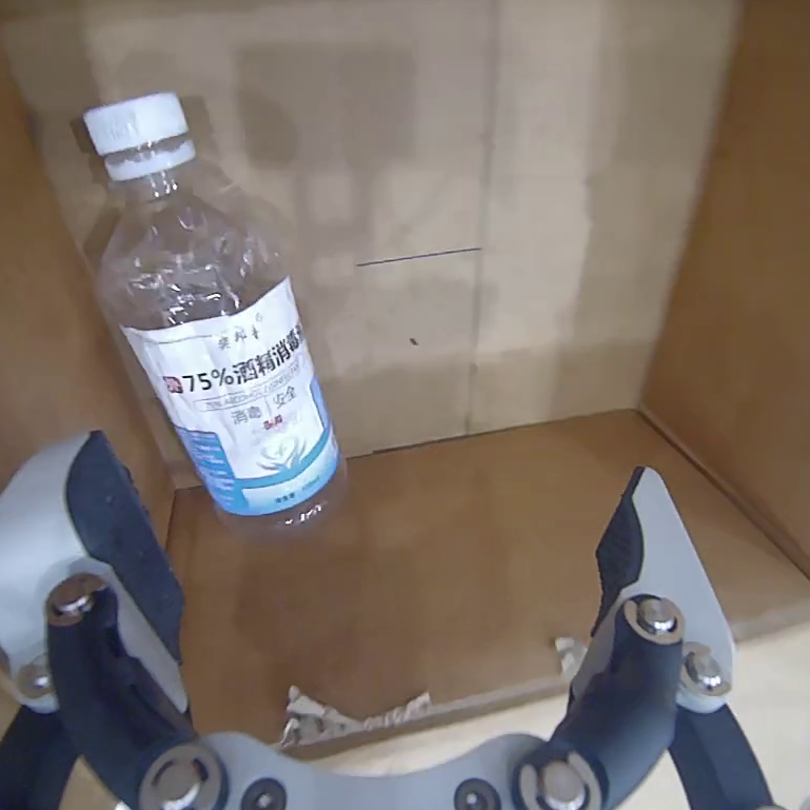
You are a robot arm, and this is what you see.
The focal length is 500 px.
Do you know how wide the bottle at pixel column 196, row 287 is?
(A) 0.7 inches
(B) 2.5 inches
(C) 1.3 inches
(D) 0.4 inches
B
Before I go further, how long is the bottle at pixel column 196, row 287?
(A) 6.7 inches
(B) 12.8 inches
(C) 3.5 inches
A
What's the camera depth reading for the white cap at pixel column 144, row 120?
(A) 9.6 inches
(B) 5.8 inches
B
